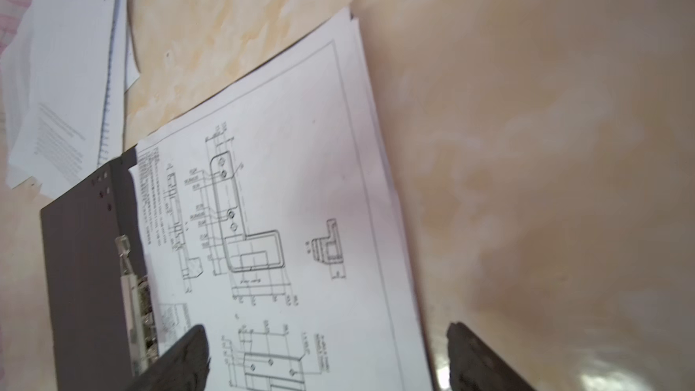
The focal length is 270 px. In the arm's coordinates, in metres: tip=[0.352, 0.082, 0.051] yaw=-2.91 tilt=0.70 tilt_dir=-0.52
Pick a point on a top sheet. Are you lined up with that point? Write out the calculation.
Top sheet: at (269, 221)
Going straight down, the gripper lands at: (366, 298)
Offset right in the picture ≈ -0.061 m
Offset up in the picture ≈ 0.031 m
Picture right, in the arm's axes = (cos(yaw), sin(yaw)) = (cos(-2.91), sin(-2.91)) = (-0.973, -0.230)
Picture up, in the arm's axes = (-sin(yaw), cos(yaw)) = (0.230, -0.973)
Move = offset right × picture right + offset up × picture up = -0.061 × (-0.973, -0.230) + 0.031 × (0.230, -0.973) = (0.066, -0.016) m
New position = tip + move = (0.352, 0.082) + (0.066, -0.016) = (0.418, 0.066) m
Distance to move = √(0.066² + (-0.016)²) = 0.068 m
Lined up (within 0.02 m)? 0.068 ≥ 0.02, so no
